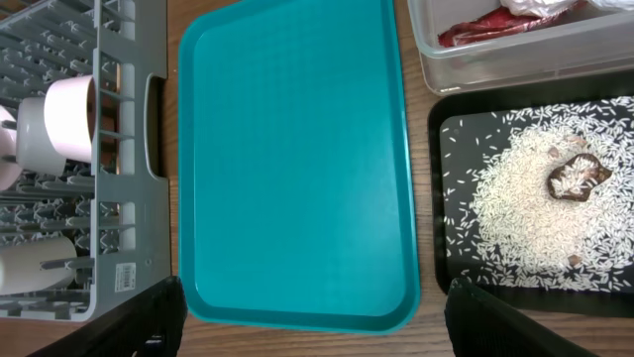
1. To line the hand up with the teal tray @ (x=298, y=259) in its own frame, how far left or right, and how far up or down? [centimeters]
left by 2.0 cm, down by 17.2 cm
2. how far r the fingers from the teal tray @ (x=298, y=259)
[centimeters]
28.8 cm
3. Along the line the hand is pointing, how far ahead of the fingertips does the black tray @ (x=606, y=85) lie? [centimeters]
21.4 cm
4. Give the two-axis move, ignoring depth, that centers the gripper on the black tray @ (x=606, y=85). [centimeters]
right by 25.2 cm, up by 2.9 cm
